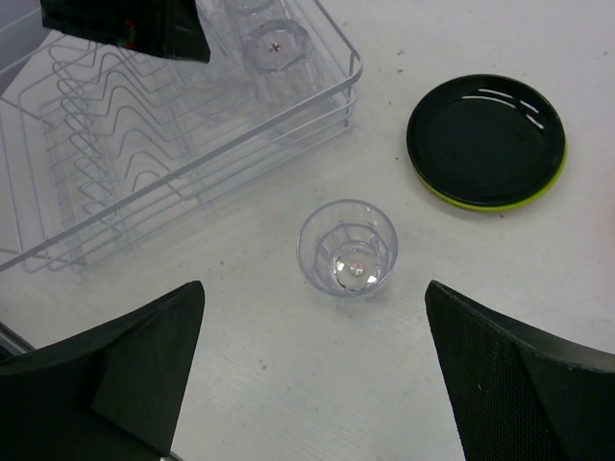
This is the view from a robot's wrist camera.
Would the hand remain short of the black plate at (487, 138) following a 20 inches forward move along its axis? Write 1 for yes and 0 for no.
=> 0
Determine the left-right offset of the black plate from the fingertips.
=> 7.0 inches right or so.
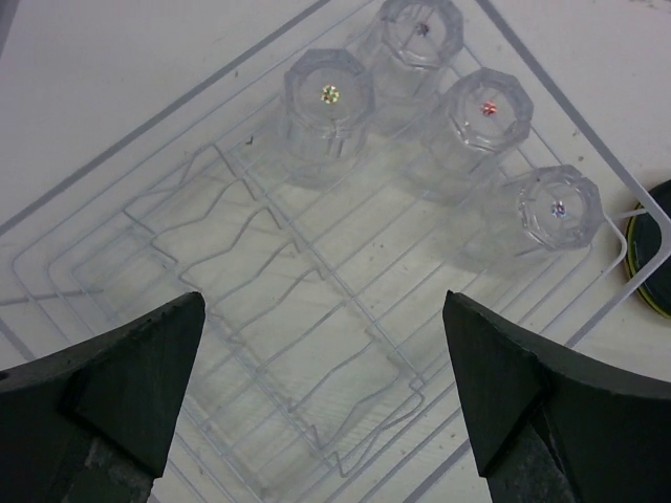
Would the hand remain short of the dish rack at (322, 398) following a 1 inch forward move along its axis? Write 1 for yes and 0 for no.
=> 1
